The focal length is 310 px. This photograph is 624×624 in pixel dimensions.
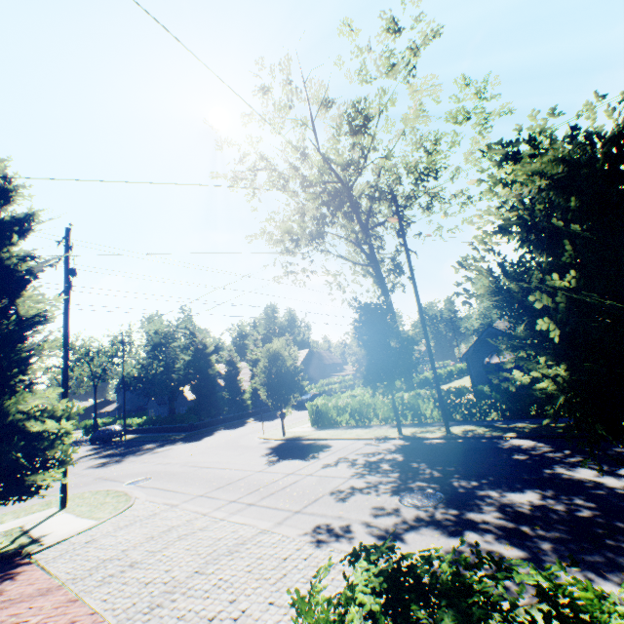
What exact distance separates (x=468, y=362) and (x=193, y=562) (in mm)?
24471

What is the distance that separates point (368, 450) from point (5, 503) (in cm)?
1226

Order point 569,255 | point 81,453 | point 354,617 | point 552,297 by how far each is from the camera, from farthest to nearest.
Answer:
point 81,453 > point 552,297 > point 569,255 > point 354,617

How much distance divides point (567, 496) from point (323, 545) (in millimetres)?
5546

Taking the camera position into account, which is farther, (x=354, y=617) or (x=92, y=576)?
(x=92, y=576)

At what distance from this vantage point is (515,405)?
14.8m

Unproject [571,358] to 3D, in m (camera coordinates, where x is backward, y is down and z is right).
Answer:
(-3.96, 0.59, 3.30)

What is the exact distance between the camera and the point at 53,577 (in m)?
7.09

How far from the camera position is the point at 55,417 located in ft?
33.4

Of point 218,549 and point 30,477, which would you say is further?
point 30,477

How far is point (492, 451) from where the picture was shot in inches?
430

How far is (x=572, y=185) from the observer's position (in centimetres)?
365

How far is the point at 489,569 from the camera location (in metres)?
5.00

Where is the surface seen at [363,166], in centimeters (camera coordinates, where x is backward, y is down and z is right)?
(-1975, -923, 324)

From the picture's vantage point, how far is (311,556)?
6.13m

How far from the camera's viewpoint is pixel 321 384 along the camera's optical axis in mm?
63281

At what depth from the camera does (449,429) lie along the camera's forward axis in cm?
1417

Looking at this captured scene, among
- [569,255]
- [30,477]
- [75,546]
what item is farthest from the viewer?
[30,477]

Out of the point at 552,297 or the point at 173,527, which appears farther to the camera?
the point at 173,527

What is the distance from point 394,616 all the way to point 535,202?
4.76 metres

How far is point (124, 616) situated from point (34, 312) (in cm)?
980

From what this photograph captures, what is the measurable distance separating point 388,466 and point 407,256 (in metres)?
9.81

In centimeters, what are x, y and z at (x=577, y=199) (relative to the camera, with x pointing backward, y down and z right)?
(-360, -130, 307)
